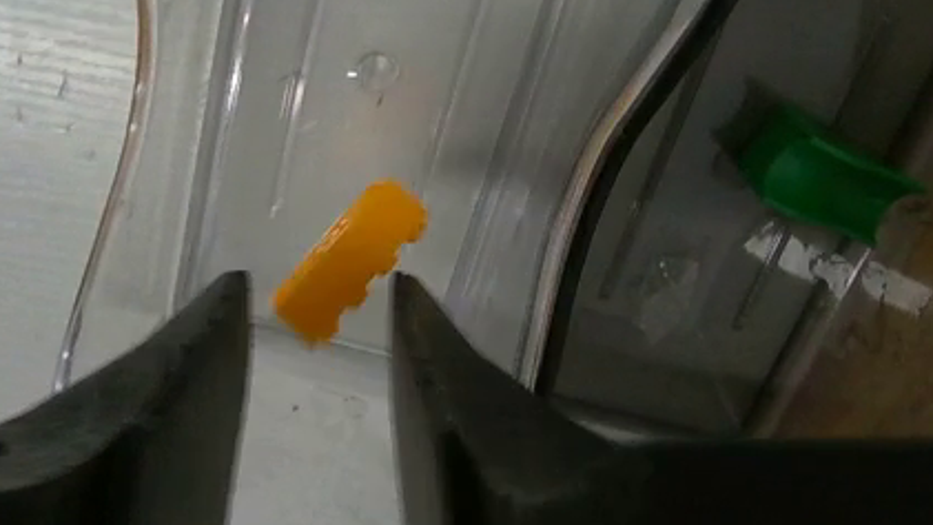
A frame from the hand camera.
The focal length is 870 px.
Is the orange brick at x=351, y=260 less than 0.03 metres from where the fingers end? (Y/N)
Y.
